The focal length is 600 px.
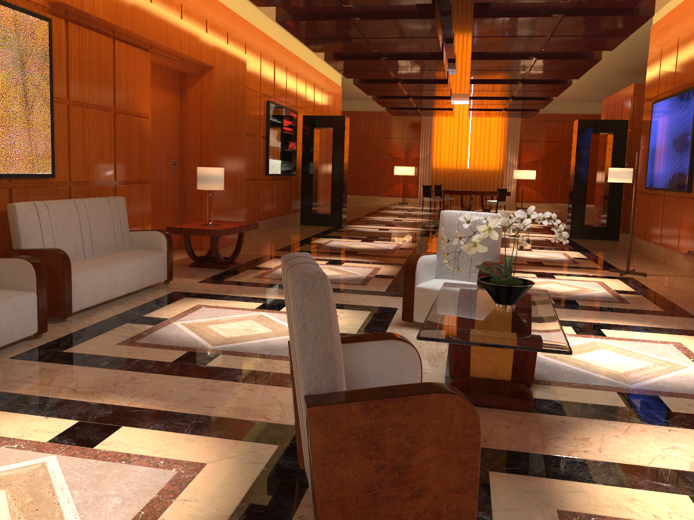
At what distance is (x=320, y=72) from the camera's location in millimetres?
15741

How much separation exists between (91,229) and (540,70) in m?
8.86

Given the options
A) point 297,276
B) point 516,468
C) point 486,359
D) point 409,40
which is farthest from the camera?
point 409,40

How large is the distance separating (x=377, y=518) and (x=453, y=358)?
162 centimetres

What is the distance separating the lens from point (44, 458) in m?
2.62

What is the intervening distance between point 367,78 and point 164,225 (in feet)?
20.4

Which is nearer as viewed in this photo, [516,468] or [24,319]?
[516,468]

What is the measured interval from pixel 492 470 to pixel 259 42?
9911mm

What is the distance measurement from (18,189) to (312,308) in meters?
4.44

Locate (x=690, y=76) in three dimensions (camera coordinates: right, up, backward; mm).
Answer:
(4873, 2271, -8524)

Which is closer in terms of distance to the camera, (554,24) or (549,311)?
(549,311)

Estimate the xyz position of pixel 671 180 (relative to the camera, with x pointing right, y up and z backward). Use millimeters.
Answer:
(4814, 824, -8896)

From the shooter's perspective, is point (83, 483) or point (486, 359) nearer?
point (83, 483)

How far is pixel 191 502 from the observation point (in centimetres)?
231

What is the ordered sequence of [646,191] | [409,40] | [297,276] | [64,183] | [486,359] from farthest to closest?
[646,191] → [409,40] → [64,183] → [486,359] → [297,276]

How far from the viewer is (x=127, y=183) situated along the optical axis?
277 inches

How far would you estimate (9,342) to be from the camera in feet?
13.2

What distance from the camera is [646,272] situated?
840 cm

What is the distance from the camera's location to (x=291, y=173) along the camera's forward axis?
1332 cm

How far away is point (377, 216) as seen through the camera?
680 inches

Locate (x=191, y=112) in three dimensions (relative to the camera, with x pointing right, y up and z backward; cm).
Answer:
(-231, 183, -893)

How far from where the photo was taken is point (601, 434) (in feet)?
9.97

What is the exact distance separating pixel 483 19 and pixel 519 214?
492cm
